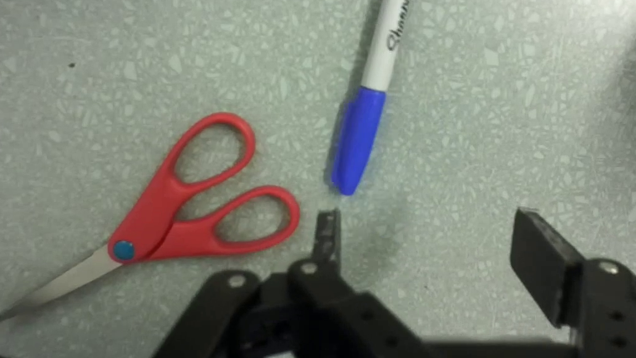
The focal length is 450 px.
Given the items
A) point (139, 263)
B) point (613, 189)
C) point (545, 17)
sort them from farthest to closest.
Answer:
point (139, 263) > point (613, 189) > point (545, 17)

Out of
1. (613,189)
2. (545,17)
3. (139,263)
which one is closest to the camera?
(545,17)

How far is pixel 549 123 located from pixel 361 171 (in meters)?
0.092

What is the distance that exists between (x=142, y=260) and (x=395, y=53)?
6.43 inches

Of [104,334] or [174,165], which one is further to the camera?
[104,334]

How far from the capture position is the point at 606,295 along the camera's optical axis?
10.0 centimetres

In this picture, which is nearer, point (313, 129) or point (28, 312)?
point (313, 129)

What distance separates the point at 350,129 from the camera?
0.685ft

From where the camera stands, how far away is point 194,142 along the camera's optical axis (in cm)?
22.7

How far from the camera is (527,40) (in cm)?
20.0

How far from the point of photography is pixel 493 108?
21.0 centimetres

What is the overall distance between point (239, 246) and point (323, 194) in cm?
5.1

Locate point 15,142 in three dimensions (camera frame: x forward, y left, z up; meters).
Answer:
(0.233, 0.150, 0.018)

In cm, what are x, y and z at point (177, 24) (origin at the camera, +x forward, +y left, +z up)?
(21.0, 6.4, 7.1)

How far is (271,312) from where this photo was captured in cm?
11.4

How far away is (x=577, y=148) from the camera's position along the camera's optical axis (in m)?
0.213

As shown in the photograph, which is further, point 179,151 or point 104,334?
point 104,334

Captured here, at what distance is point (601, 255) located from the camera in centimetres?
22.8

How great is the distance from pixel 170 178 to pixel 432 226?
134 mm

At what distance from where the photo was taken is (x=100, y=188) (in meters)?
0.237

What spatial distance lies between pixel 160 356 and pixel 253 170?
143 millimetres

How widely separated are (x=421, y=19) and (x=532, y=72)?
0.057 meters

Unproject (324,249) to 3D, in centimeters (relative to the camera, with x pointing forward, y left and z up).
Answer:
(13.4, -0.2, -2.1)
